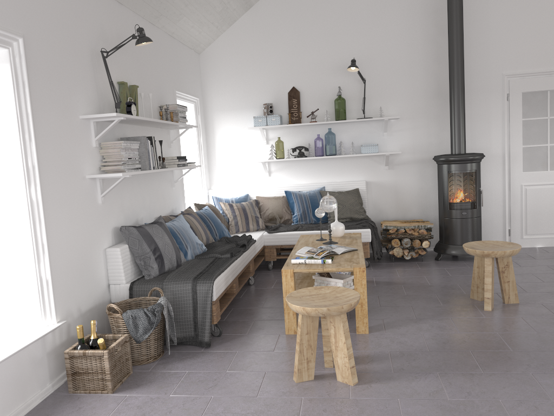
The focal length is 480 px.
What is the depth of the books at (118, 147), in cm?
367.0
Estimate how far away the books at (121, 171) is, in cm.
369.8
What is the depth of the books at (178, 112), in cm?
481.0
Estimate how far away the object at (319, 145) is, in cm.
588.5
